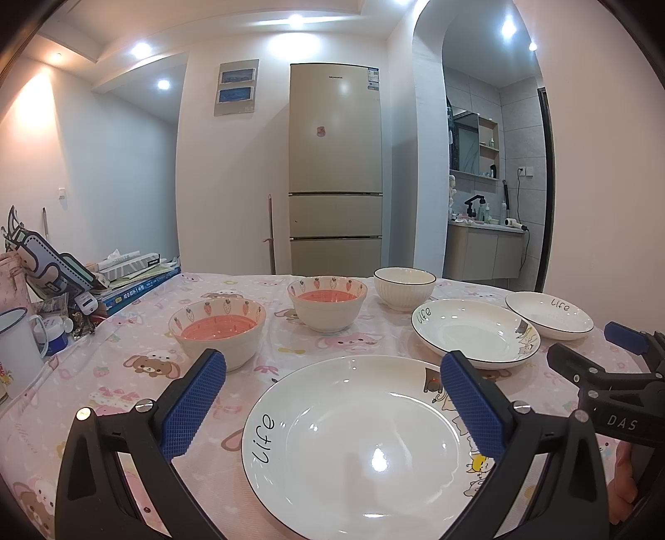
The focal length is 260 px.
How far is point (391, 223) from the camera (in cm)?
190.9
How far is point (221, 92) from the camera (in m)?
1.446
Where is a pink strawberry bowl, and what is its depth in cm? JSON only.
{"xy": [225, 325], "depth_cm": 32.5}
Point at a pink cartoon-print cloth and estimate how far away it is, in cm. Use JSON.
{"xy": [132, 357], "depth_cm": 26.2}
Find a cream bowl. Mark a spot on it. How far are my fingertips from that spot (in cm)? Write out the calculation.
Where the fingertips would meet: pixel (330, 344), depth ~ 13.1 cm
Cream bowl: pixel (324, 310), depth ~ 33.7 cm
Ahead = object depth - fingertip depth = 33.7 - 13.1 = 20.6 cm
Right of the fingertips ~ -0.8 cm
Down from the fingertips ~ 0.9 cm
Straight-line distance = sqrt(ahead**2 + right**2 + down**2) = sqrt(20.6**2 + (-0.8)**2 + 0.9**2) = 20.6 cm
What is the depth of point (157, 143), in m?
2.559
